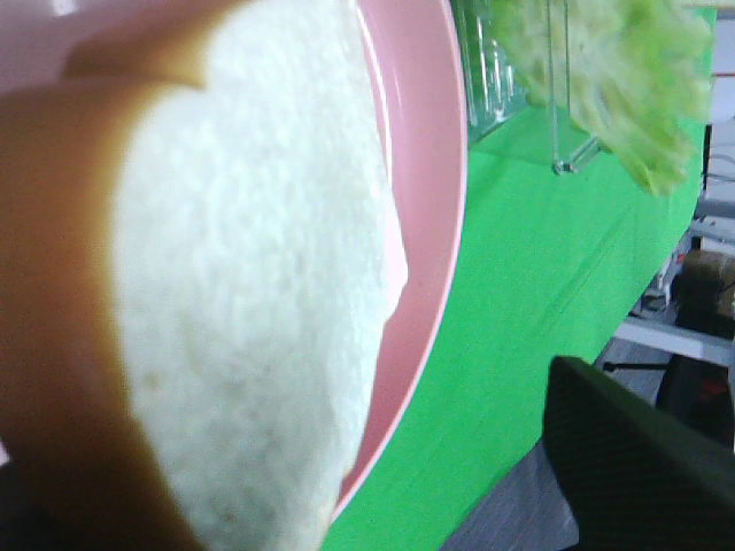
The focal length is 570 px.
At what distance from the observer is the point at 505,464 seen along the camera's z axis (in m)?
0.355

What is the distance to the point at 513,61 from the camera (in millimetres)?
223

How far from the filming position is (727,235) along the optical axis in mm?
3487

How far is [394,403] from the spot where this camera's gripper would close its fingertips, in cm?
7.9

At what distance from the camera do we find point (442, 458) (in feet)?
0.956

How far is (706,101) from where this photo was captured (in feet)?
0.514

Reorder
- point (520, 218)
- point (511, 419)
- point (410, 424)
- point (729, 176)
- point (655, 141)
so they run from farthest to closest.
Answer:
point (729, 176) > point (511, 419) > point (520, 218) > point (410, 424) > point (655, 141)

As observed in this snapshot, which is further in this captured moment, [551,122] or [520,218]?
[520,218]

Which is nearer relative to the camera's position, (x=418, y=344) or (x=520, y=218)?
(x=418, y=344)

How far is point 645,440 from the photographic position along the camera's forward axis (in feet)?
0.279

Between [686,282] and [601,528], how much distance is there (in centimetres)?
384.0

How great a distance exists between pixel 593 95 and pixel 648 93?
1.32 inches

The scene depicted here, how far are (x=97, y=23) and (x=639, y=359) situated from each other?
327.3cm

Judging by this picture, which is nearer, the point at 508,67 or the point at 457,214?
the point at 457,214

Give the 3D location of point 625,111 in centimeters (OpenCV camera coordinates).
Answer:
(8.4, -4.5, 18.4)

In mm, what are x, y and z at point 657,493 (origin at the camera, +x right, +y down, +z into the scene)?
(41, 34, 81)

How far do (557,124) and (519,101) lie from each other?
1.9cm

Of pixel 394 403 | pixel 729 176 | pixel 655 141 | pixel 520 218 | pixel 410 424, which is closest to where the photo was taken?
pixel 655 141

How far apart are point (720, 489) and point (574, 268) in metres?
0.325

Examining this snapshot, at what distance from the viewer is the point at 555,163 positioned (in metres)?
0.225

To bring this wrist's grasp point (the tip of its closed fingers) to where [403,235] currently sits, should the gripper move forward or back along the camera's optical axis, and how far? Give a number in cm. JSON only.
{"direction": "forward", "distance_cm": 8.3}

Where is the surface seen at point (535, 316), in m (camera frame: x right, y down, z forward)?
(0.104, 0.040, 0.347)

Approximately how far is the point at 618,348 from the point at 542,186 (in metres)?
2.830

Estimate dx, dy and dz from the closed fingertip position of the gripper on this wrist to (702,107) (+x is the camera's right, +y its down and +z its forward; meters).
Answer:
(0.093, -0.071, 0.037)

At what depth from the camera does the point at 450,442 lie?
295 millimetres

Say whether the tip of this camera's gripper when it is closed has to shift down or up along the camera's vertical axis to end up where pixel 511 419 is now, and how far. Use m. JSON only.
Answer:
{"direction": "down", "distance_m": 0.072}

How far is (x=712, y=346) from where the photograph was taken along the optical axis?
1665 mm
